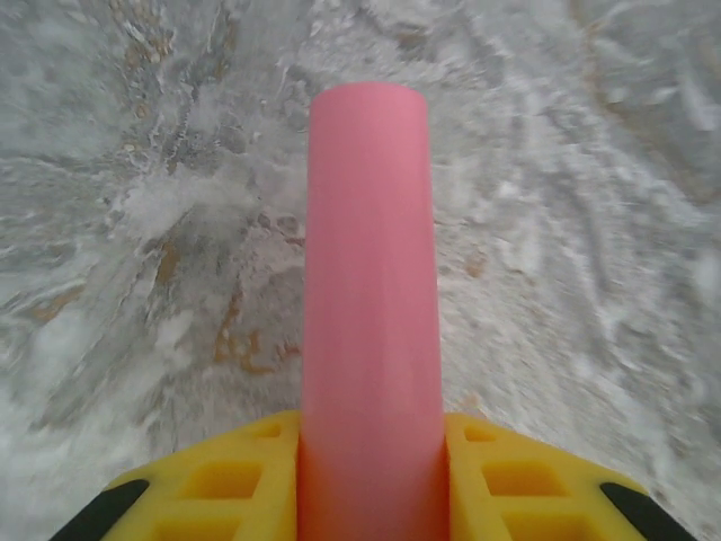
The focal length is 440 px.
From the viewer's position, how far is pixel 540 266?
15.3 centimetres

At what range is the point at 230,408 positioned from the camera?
0.399ft

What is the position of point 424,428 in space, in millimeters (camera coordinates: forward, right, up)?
(75, 10, -27)

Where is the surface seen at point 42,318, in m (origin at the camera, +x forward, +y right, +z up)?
(0.107, -0.079, -0.012)

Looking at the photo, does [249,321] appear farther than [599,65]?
No

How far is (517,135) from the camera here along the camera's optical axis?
0.488 ft

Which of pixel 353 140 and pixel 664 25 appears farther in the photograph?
pixel 664 25

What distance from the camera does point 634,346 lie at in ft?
0.552

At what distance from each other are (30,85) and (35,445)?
8.7cm

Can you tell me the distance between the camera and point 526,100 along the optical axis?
15.0 centimetres

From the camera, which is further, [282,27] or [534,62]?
[534,62]

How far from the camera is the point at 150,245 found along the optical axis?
11.4 centimetres

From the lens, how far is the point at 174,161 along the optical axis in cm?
11.5

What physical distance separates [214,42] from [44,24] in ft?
0.127

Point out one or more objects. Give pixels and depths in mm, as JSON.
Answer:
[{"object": "pink stick", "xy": [367, 248], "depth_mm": 77}]

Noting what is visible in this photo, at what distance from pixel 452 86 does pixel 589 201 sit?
66 mm

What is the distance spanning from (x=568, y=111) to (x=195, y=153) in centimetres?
12.6

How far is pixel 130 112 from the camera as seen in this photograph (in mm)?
112
